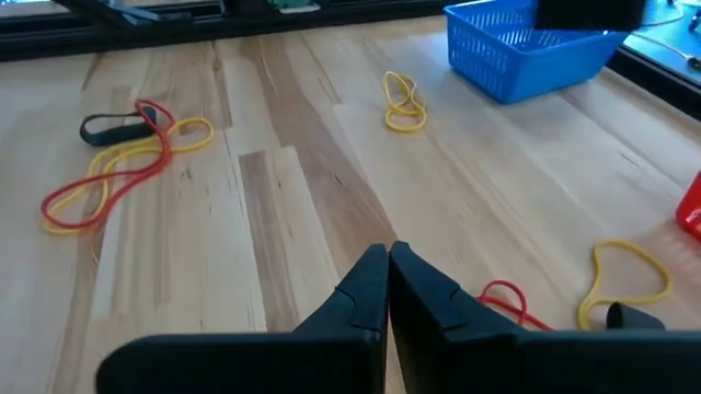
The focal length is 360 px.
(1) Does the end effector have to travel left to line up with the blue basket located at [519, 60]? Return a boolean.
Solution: false
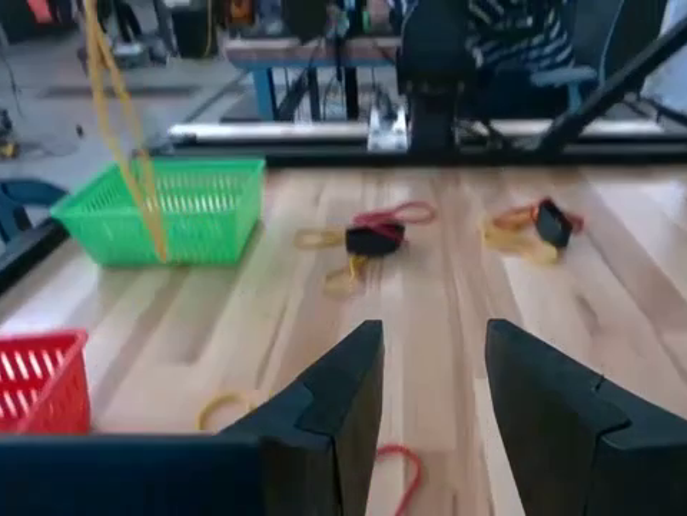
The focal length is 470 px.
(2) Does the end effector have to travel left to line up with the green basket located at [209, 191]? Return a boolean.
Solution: true
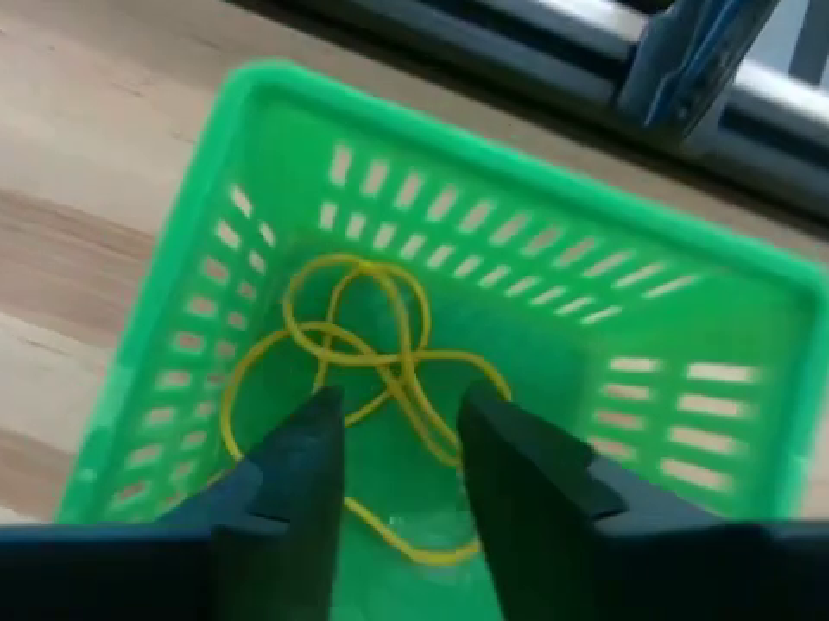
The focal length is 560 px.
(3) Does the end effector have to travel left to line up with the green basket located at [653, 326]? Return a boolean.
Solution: false
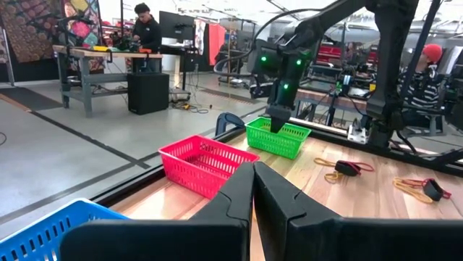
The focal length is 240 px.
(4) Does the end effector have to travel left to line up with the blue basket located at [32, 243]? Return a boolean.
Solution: true
